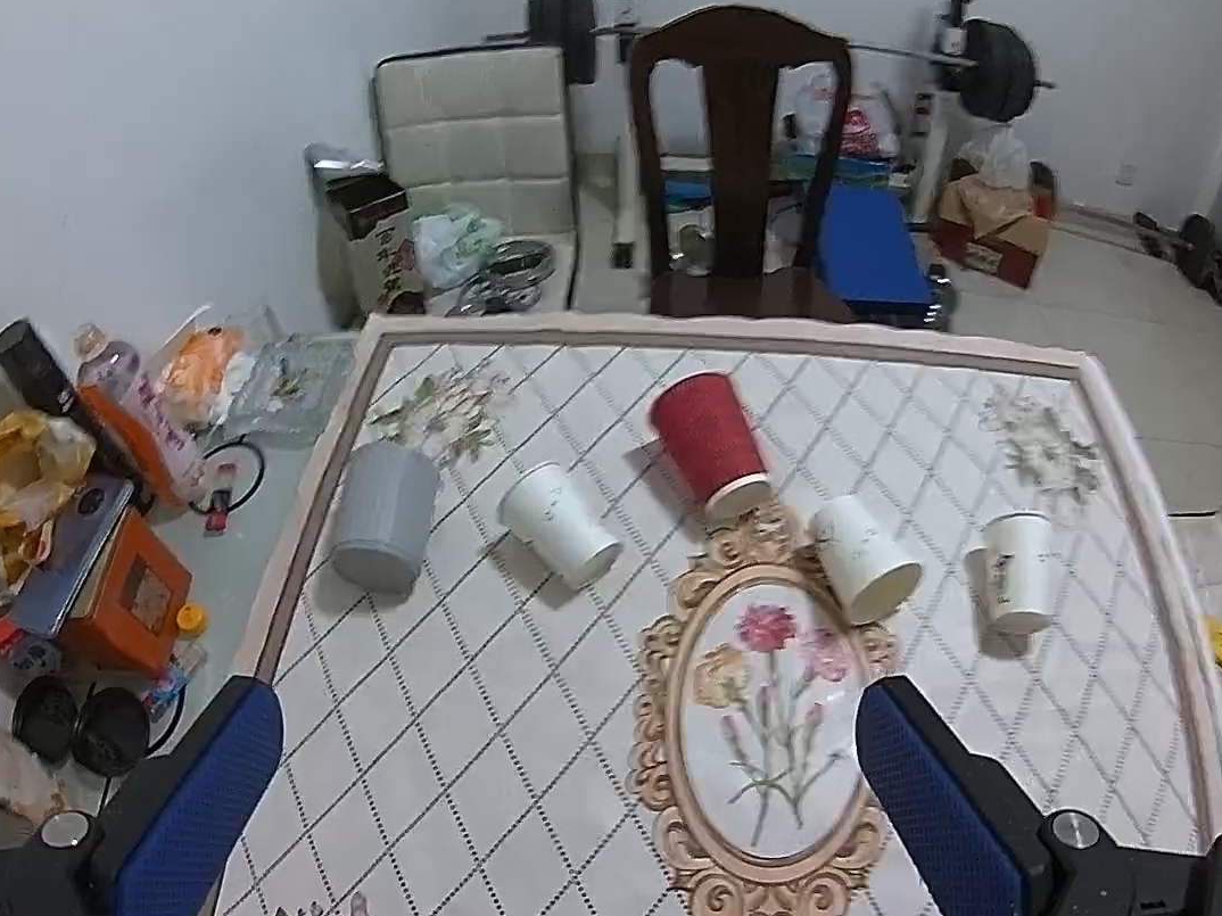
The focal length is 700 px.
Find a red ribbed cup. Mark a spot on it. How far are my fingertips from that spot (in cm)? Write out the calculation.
Where the fingertips would meet: at (563, 657), depth ≈ 13.1 cm
Red ribbed cup: at (702, 420), depth ≈ 58.5 cm
Ahead = object depth − fingertip depth = 58.5 − 13.1 = 45.4 cm
Right of the fingertips ≈ 11.7 cm
Down from the fingertips ≈ -8.2 cm
Distance = √(ahead² + right² + down²) = √(45.4² + 11.7² + (-8.2)²) = 47.6 cm
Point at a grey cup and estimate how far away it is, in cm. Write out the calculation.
Pixel: (391, 481)
Opposite edges: (366, 587), (401, 445)
Apparent size = √((401 − 366)² + (587 − 445)²) = 146 px
Physical size ≈ 12.5 cm
Distance from the camera = focal length × physical size / apparent size = 700 × 12.5 / 146 = 59.9 cm
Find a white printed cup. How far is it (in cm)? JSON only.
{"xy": [1017, 544], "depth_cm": 49.3}
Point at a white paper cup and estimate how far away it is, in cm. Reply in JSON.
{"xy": [873, 575], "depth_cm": 48.5}
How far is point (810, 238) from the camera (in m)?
1.313
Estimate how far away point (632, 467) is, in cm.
65.1
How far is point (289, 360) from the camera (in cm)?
77.6
